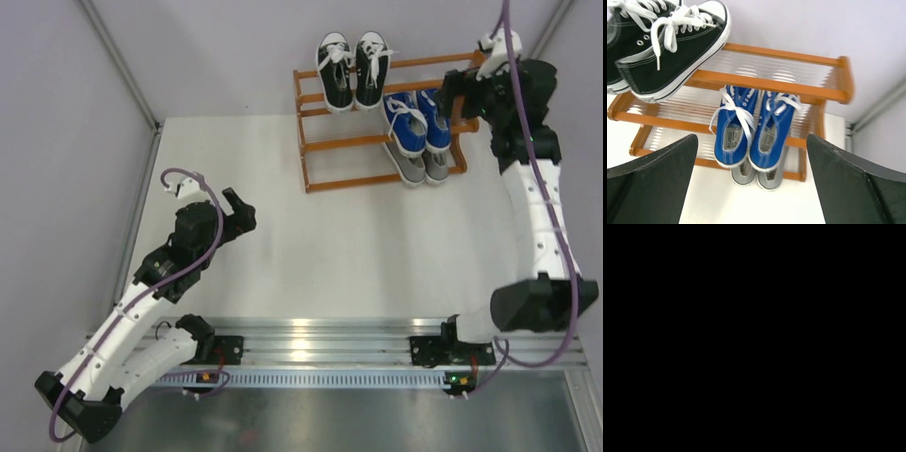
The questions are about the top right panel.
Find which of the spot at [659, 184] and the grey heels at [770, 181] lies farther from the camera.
the grey heels at [770, 181]
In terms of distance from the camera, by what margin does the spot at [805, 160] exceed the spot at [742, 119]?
about 16.8 centimetres
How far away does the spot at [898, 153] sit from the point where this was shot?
about 44.4 centimetres
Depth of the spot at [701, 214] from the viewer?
about 45.9 centimetres
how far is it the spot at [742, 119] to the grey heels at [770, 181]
about 17.3 centimetres
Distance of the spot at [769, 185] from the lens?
about 44.3 centimetres
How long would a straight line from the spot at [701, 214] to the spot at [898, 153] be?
about 51.4 centimetres
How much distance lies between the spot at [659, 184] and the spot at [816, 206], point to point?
about 50.3 centimetres
